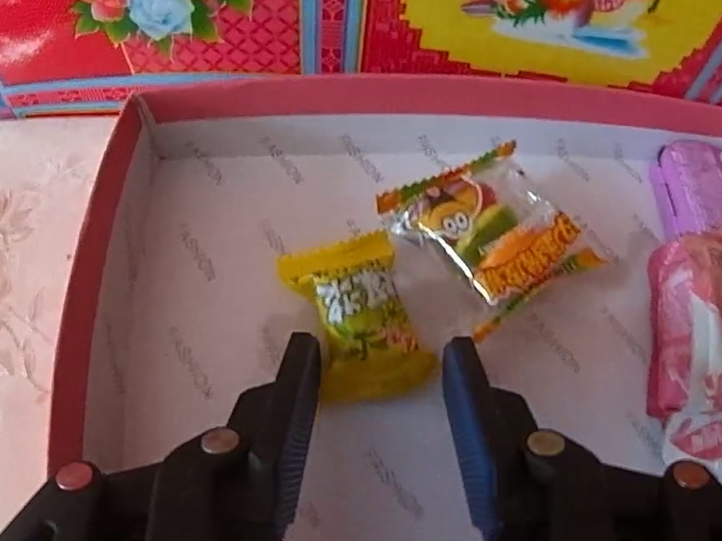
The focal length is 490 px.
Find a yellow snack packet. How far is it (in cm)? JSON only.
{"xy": [377, 357], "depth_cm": 11.2}
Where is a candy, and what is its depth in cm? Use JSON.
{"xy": [497, 231], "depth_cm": 12.9}
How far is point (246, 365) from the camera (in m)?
0.12
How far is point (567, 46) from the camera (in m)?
0.14
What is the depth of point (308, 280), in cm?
12.5
